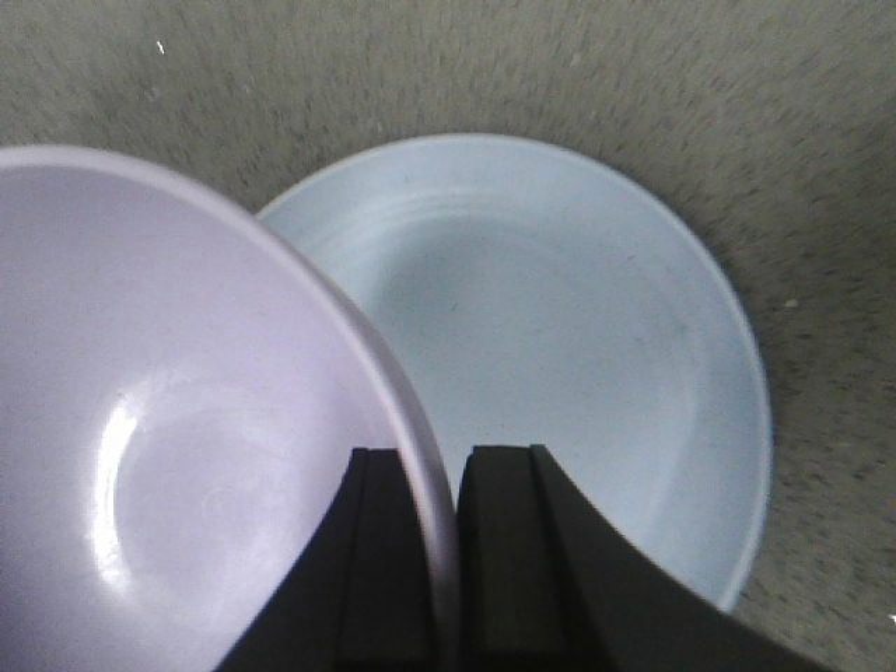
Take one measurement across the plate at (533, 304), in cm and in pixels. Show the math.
Real span ≈ 20.1 cm
Edges: (417, 139), (737, 593)
Apparent span = √((737 - 417)² + (593 - 139)²) = 555 px
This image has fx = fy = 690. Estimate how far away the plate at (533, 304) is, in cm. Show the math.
Depth = focal length × real span / apparent span = 690 × 20.1 / 555 = 25.0 cm
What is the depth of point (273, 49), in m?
0.363
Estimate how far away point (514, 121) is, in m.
0.315
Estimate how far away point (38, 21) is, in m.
0.410
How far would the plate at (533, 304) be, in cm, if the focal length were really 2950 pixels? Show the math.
Depth = focal length × real span / apparent span = 2950 × 20.1 / 555 = 106.8 cm
